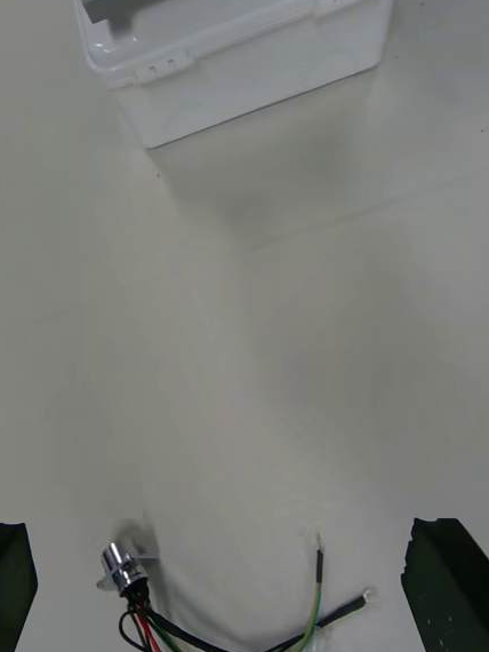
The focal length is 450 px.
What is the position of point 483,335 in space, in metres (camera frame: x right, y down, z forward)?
(0.175, 0.007, 0.331)

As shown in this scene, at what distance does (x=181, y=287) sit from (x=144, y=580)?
22.2 cm

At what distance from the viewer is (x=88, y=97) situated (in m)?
0.475

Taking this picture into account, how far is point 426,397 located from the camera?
323mm

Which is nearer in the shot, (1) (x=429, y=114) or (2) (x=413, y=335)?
(2) (x=413, y=335)

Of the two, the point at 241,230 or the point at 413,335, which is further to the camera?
the point at 241,230

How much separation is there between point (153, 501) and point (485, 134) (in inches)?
15.85

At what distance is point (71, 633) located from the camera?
1.006ft

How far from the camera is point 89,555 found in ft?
1.057

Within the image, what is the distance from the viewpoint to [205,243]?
393 mm

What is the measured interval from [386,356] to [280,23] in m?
0.261

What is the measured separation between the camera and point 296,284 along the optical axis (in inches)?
14.46

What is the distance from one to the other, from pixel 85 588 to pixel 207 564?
9.3cm

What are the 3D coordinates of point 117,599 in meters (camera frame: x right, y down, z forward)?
(-0.090, 0.194, 0.309)

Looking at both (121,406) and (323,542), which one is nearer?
(323,542)

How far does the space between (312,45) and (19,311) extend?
339mm

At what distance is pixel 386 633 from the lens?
279 millimetres

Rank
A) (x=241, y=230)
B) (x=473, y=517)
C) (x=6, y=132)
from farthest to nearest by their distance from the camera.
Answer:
(x=6, y=132) → (x=241, y=230) → (x=473, y=517)

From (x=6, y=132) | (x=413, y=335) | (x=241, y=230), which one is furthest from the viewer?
(x=6, y=132)

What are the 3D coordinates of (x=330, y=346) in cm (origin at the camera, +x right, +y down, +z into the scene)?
(6.6, 1.5, 34.6)

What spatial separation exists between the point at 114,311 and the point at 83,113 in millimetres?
234

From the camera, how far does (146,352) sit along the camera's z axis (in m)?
0.368

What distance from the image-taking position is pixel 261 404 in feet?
1.114
